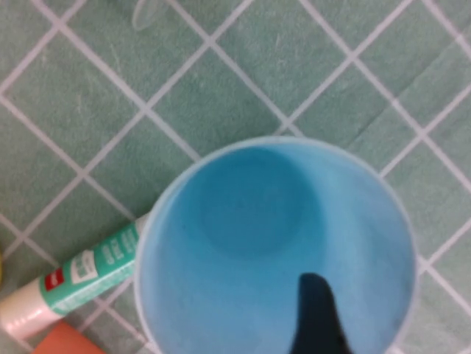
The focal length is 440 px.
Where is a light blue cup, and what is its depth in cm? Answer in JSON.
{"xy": [268, 210], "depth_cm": 22.1}
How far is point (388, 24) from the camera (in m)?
0.222
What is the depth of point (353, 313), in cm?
15.4
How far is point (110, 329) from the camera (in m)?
0.231
